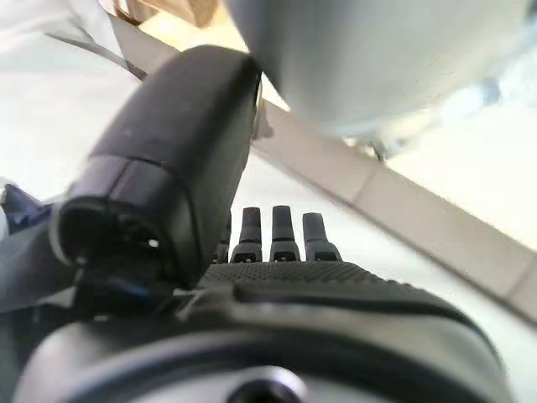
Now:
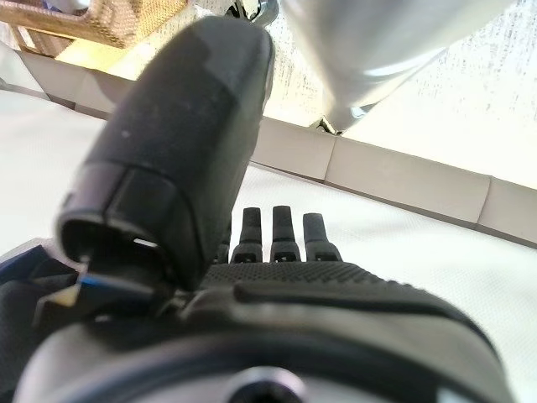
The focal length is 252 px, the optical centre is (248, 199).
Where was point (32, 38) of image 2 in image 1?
[124, 2]
